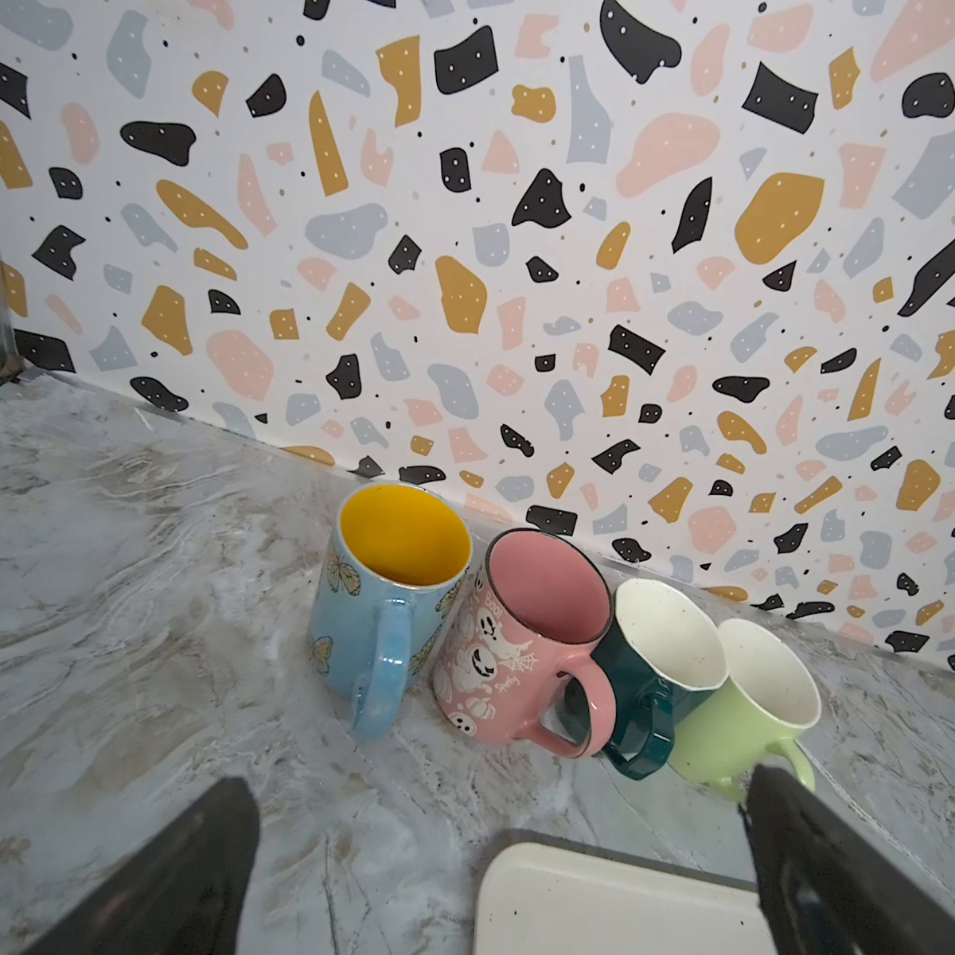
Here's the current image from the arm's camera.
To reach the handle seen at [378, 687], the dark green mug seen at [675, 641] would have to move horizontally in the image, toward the left.
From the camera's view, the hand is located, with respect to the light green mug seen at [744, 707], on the left.
